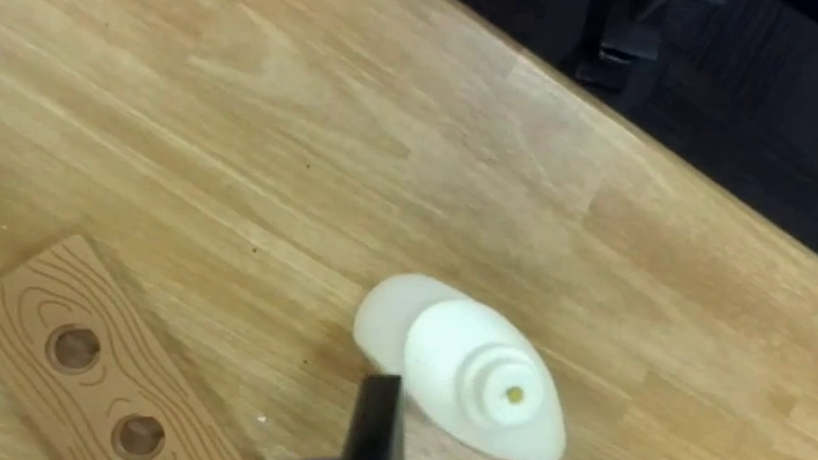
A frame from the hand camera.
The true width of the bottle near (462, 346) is 2.9 centimetres.
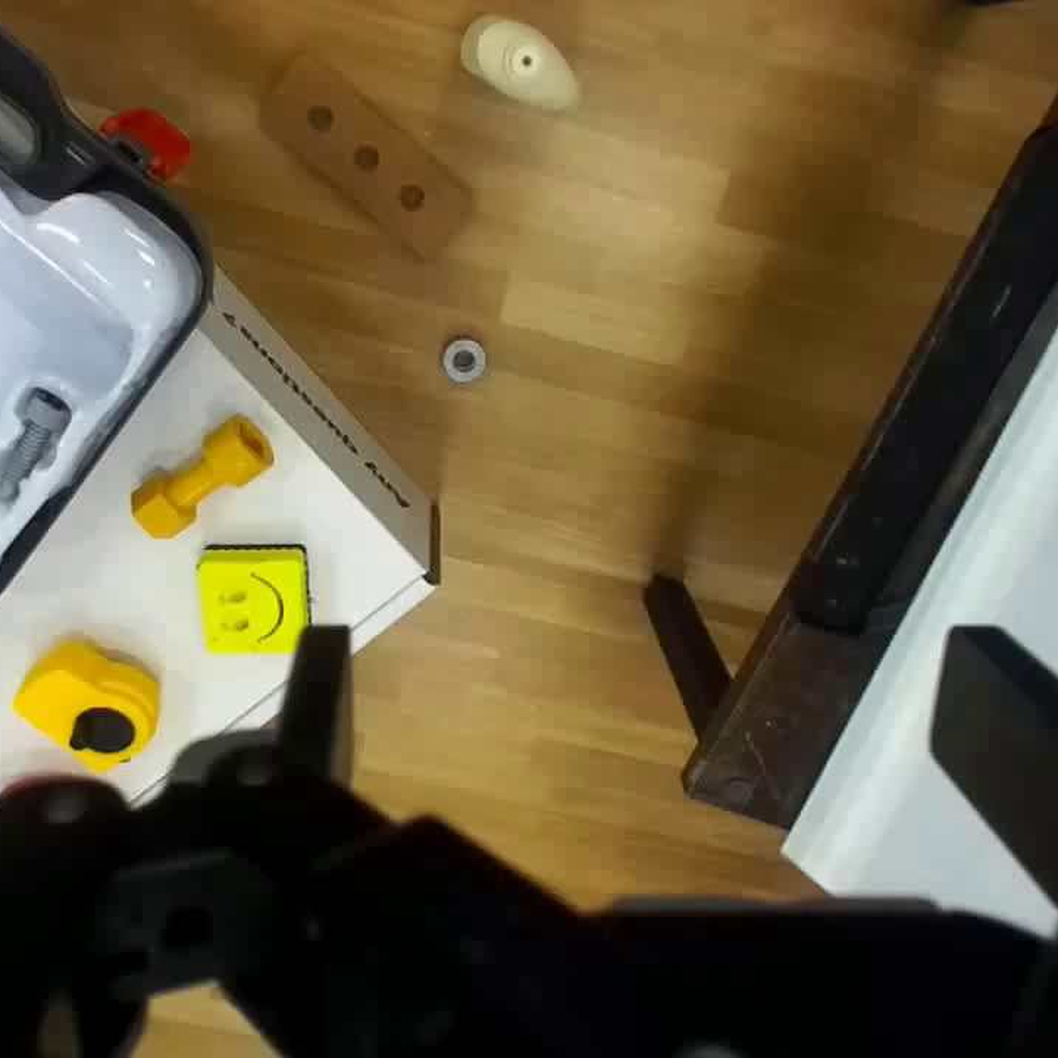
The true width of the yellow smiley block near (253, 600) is 5.3 centimetres.
